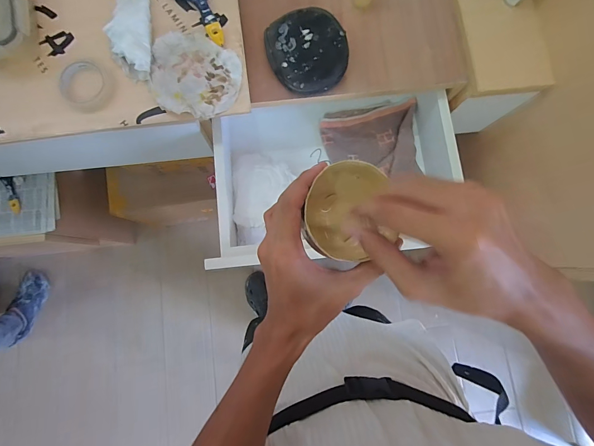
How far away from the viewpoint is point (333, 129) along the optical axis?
2.464 feet

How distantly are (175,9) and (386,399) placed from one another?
0.717 metres

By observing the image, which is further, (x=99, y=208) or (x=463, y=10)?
(x=99, y=208)

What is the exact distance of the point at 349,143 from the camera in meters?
0.762

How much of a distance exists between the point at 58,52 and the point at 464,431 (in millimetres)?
826

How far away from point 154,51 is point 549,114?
0.791 m

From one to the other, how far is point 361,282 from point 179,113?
0.450 meters

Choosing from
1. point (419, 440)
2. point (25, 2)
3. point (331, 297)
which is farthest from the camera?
point (25, 2)

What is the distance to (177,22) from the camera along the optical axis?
57.0 centimetres

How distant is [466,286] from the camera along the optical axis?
0.199 m

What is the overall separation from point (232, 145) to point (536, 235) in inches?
28.42

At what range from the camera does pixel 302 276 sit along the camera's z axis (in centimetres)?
25.7

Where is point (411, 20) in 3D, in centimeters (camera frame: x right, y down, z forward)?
(23.7, -42.5, 65.4)

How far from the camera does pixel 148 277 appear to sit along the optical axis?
1327 millimetres

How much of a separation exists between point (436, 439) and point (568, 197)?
618 millimetres

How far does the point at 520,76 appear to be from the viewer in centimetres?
70.1

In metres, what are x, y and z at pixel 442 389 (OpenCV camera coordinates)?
(0.177, 0.204, 0.415)

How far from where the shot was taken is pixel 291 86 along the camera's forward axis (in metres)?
0.579

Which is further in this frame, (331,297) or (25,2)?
(25,2)

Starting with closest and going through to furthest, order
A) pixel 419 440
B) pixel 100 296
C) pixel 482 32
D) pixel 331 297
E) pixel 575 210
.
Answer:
1. pixel 331 297
2. pixel 419 440
3. pixel 575 210
4. pixel 482 32
5. pixel 100 296

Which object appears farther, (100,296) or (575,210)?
(100,296)

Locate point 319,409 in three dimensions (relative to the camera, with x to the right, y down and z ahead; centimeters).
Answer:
(2.3, 20.7, 37.0)

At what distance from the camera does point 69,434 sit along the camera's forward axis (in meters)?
1.279
